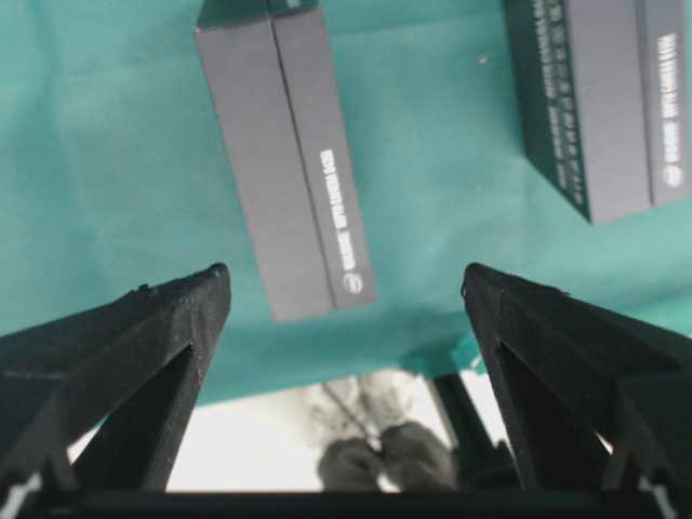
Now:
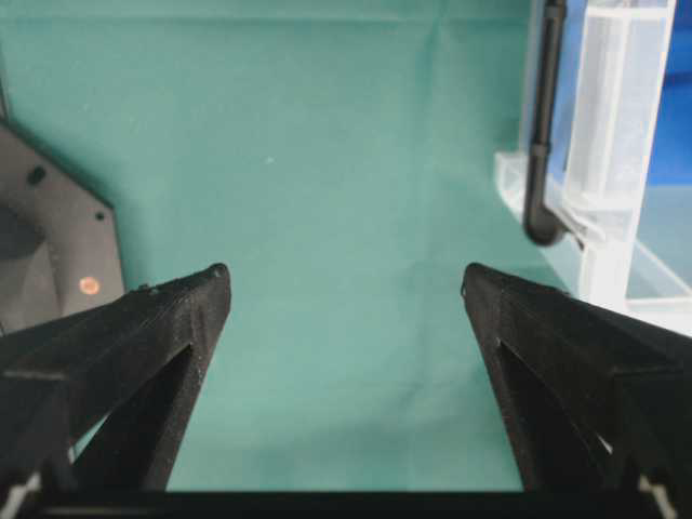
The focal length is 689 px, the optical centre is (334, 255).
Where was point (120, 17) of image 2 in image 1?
out of view
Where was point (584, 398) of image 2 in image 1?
on the gripper
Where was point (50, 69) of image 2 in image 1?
out of view
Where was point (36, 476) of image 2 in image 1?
on the gripper
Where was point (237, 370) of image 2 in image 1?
out of view
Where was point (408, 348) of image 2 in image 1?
[17, 18]
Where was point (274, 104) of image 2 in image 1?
out of view
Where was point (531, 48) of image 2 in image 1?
out of view
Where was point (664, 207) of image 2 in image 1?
out of view
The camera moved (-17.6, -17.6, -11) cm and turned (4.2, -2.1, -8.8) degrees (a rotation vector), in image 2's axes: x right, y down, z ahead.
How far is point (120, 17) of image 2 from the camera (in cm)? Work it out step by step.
Match in image 1: out of view, so can't triangulate
Depth by eye ≈ 37.0 cm
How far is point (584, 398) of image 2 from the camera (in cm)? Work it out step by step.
Match in image 1: it moves with the camera, so can't triangulate
Depth by eye ≈ 9.6 cm
